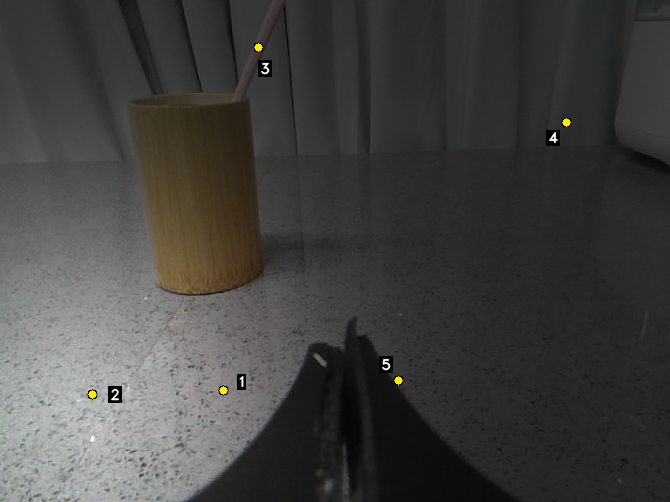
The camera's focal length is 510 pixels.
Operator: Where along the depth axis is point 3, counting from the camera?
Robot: I'd say 34.2 centimetres.
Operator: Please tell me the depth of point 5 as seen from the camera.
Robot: Close to 26.9 centimetres.
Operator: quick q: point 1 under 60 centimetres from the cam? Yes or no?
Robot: Yes
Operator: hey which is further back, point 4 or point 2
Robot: Point 4 is the farther one.
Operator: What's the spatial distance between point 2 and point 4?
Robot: Somewhere around 68.8 centimetres.
